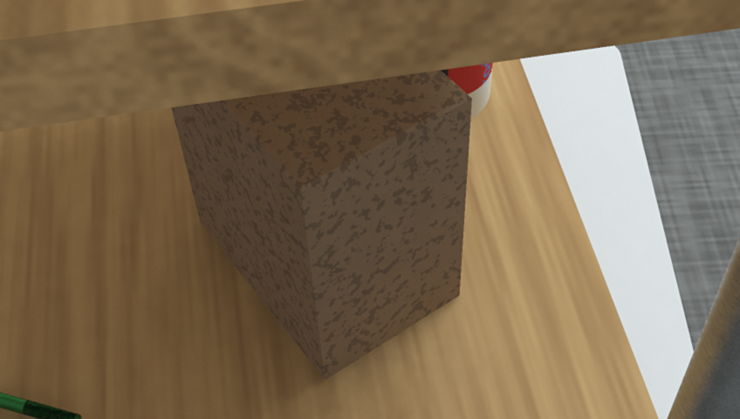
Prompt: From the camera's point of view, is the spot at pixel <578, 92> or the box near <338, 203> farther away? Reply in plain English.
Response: Between the box near <338, 203> and the spot at pixel <578, 92>, the object deeper in the scene is the spot at pixel <578, 92>.

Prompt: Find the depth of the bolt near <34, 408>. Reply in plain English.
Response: From where the picture was taken, the bolt near <34, 408> is about 33 centimeters away.

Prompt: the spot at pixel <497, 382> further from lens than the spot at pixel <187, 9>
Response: Yes

